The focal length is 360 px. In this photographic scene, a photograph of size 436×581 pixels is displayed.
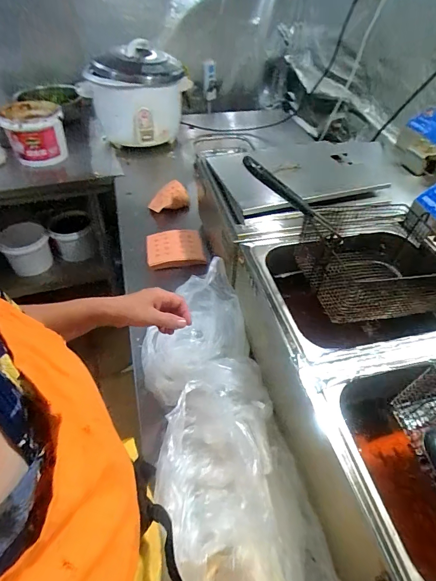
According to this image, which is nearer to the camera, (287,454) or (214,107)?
(287,454)

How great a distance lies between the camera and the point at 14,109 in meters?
1.34

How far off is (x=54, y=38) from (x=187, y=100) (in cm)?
64.2

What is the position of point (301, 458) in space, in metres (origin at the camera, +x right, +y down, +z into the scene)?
(0.128, 0.259, 0.556)

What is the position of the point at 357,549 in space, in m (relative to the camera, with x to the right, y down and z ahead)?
(0.181, 0.337, 0.469)

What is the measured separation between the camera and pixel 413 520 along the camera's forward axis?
46.6 centimetres

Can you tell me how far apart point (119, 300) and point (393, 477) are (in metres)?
0.46

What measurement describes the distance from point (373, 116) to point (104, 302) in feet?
4.11

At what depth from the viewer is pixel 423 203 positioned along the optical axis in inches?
27.35

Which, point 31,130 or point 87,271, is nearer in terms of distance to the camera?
point 31,130

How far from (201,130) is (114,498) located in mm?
1452

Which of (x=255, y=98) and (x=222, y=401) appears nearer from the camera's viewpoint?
(x=222, y=401)

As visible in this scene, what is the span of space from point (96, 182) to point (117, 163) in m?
0.16

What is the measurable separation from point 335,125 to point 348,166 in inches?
31.59

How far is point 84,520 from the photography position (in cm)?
26.1

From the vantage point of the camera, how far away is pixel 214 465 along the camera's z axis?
0.57 metres

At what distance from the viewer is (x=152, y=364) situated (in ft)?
2.23

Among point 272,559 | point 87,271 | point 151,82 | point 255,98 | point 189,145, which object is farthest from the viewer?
point 255,98

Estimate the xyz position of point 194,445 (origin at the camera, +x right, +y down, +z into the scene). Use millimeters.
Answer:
(-38, 248, 575)

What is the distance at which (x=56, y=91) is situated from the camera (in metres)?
1.57

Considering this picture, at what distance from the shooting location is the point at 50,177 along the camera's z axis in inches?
51.08

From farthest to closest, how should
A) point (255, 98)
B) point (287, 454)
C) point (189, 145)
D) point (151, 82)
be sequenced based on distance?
point (255, 98) → point (189, 145) → point (151, 82) → point (287, 454)

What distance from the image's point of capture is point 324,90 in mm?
1510
